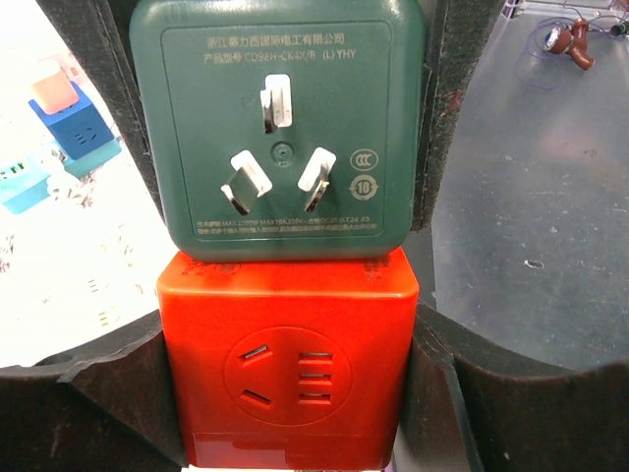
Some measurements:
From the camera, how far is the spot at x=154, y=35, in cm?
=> The depth is 6.9 centimetres.
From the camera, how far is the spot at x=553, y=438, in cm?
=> The depth is 4.3 centimetres.
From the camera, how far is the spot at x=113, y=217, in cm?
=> The depth is 49.6 centimetres.
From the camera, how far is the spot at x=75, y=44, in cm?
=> The depth is 7.5 centimetres.
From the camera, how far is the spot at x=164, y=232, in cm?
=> The depth is 49.1 centimetres.
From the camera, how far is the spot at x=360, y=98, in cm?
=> The depth is 7.4 centimetres.
